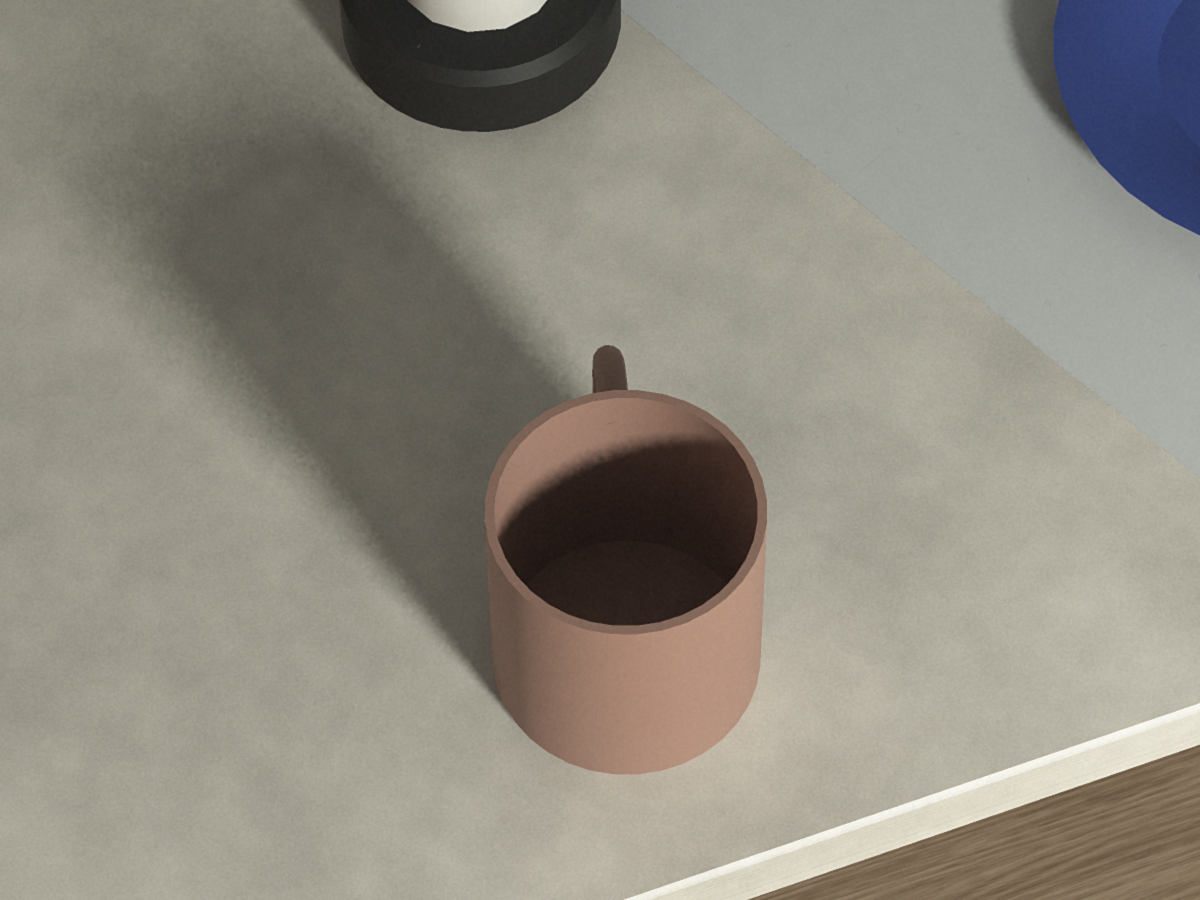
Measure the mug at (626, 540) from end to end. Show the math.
Physical size ≈ 12.8 cm
Opposite edges: (626, 376), (626, 773)
Size in pixels = 773 - 376 = 397 px
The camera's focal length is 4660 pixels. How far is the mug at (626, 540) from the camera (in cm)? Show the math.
Distance = focal length · physical size / size in pixels = 4660 · 12.8 / 397 = 150.2 cm
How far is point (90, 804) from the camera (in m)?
1.499
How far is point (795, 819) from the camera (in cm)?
149.5
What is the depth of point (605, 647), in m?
1.431
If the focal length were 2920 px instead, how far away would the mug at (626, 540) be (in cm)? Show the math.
Distance = focal length · physical size / size in pixels = 2920 · 12.8 / 397 = 94.1 cm
